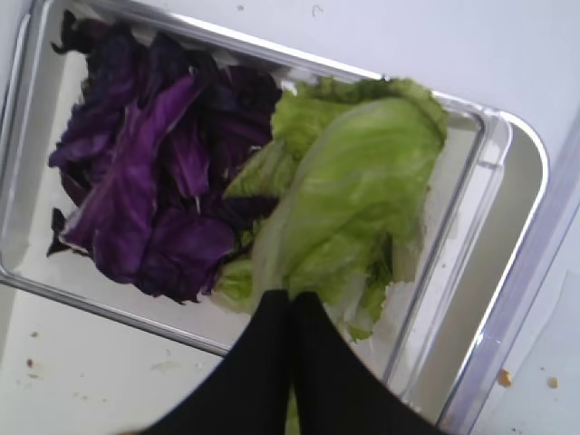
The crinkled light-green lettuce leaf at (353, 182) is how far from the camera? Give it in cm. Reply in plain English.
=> 10.8cm or so.
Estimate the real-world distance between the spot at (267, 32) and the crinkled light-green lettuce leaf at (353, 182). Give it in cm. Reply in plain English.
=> ~13.8cm
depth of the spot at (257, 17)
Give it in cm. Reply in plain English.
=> I'd estimate 21.7cm.
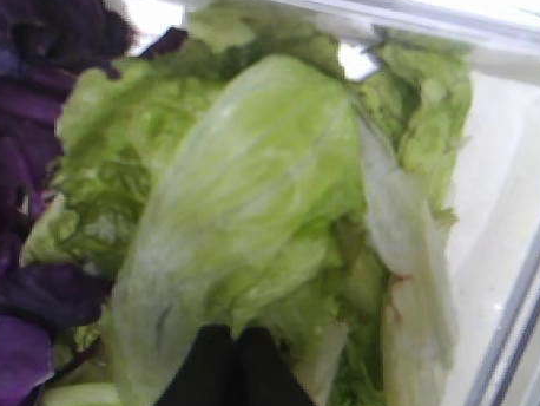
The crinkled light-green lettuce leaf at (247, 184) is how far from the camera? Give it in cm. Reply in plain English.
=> 10.6cm or so.
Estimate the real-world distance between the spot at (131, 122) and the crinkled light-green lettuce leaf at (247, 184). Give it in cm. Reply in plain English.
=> ~2.8cm
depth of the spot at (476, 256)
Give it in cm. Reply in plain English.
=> I'd estimate 15.0cm.
